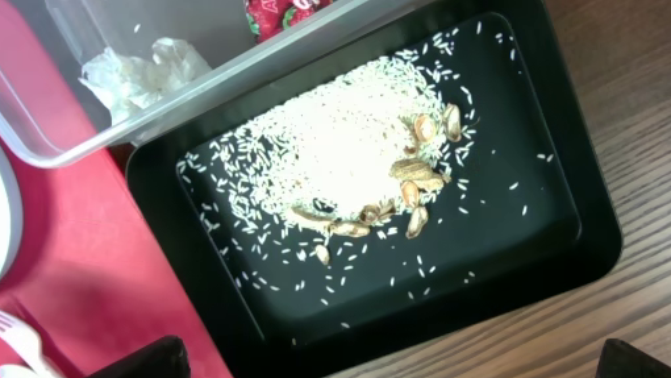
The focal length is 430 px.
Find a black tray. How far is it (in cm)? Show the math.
Location: (541, 253)
Opposite edges: (185, 285), (579, 112)
Span in pixels = √((579 − 185)² + (285 − 112)²) = 430 px
Physical span ≈ 27.2 cm
Distance from the camera = focal length × physical span / span in pixels = 430 × 27.2 / 430 = 27.2 cm
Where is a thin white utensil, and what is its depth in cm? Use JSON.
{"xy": [3, 323], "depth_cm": 33.6}
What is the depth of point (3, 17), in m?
0.276
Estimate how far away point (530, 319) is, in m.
0.309
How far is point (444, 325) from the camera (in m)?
0.287
